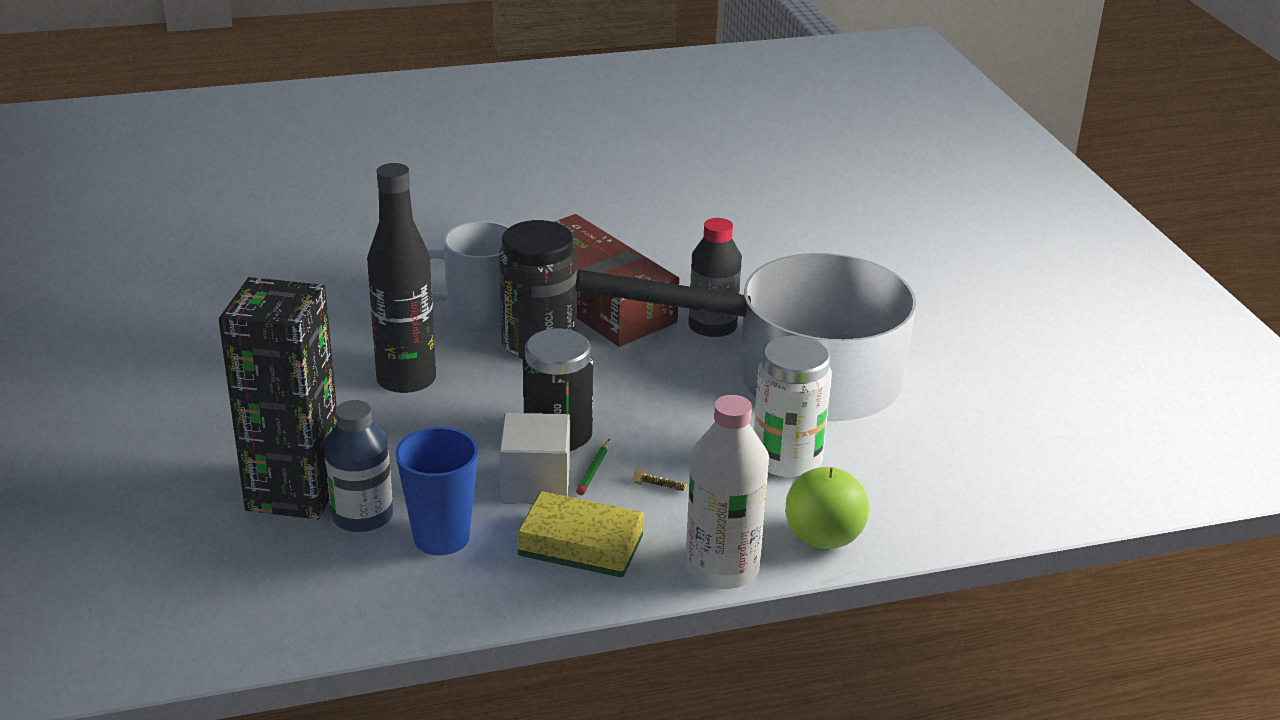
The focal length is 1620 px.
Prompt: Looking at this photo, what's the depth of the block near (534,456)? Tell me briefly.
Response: 1.44 meters.

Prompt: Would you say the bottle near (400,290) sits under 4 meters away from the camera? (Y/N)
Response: Y

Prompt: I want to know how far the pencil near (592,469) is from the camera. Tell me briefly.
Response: Depth: 1.50 meters.

